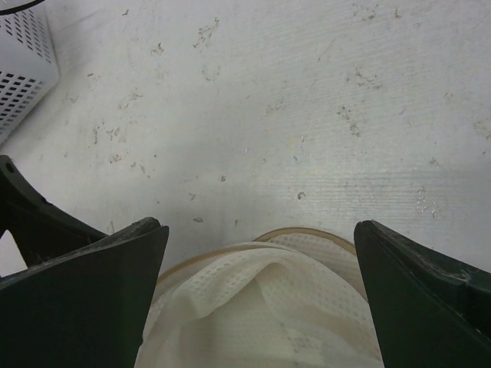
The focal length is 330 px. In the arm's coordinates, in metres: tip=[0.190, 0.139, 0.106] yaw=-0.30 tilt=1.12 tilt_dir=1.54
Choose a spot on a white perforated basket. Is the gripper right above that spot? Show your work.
White perforated basket: at (8, 76)
Going straight down, the gripper lands at: (333, 231)
Offset right in the image: about -0.388 m
Offset up in the image: about 0.195 m
Image right, in the arm's axes = (cos(yaw), sin(yaw)) = (cos(-0.30), sin(-0.30)) = (0.955, -0.296)
Image up, in the arm's axes = (-sin(yaw), cos(yaw)) = (0.296, 0.955)
Move = offset right * image right + offset up * image up = -0.388 * (0.955, -0.296) + 0.195 * (0.296, 0.955) = (-0.313, 0.301) m
Target = tip + move = (0.190, 0.139) + (-0.313, 0.301) = (-0.123, 0.440) m
Length of the move = sqrt((-0.313)^2 + 0.301^2) = 0.434 m
Lined up (within 0.02 m)? 0.434 >= 0.02, so no
